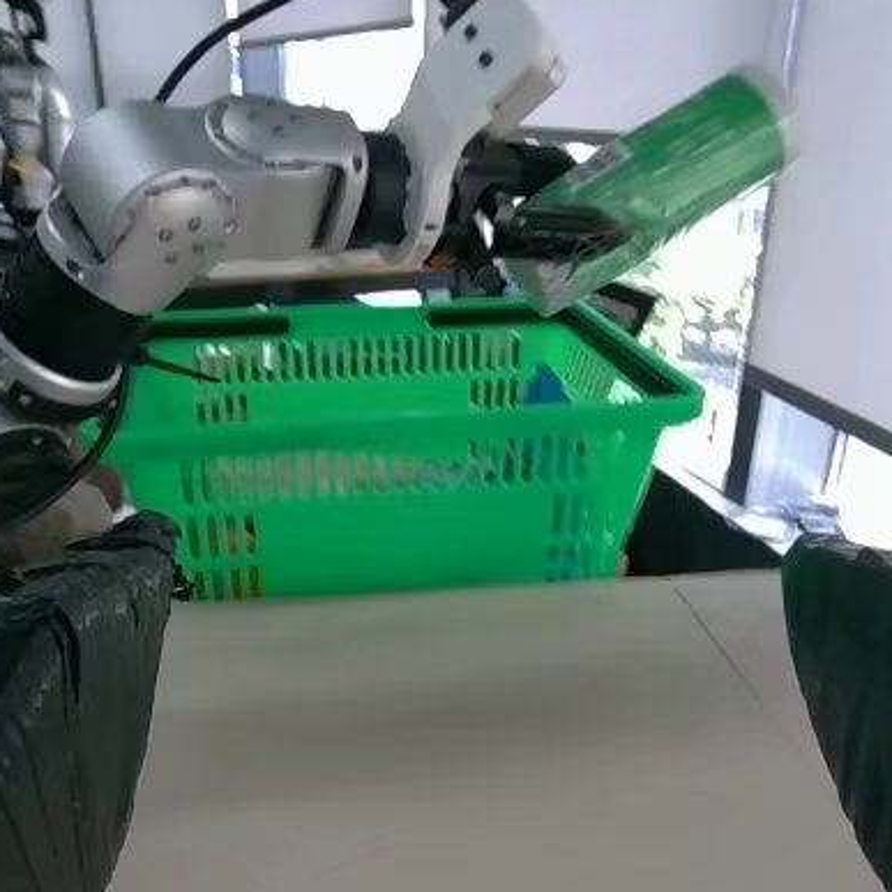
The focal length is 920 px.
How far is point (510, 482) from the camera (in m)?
0.608
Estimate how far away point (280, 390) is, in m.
0.810
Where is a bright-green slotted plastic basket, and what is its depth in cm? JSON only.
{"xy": [289, 487], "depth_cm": 59.3}
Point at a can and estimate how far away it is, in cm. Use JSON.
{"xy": [713, 146], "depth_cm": 41.4}
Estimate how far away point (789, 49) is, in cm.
107.5
